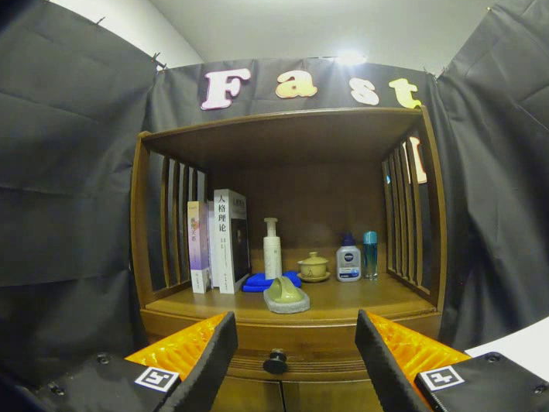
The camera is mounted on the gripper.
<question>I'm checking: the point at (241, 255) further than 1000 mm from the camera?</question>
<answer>No.</answer>
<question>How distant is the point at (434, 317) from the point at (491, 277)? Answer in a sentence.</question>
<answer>The vector from the point at (491, 277) to the point at (434, 317) has a length of 759 mm.</answer>
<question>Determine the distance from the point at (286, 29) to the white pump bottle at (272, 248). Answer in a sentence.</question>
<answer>A string stretched from the point at (286, 29) to the white pump bottle at (272, 248) would measure 2753 mm.</answer>
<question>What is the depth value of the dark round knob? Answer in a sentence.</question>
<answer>Along the camera's viewing axis, the dark round knob is 319 mm out.</answer>
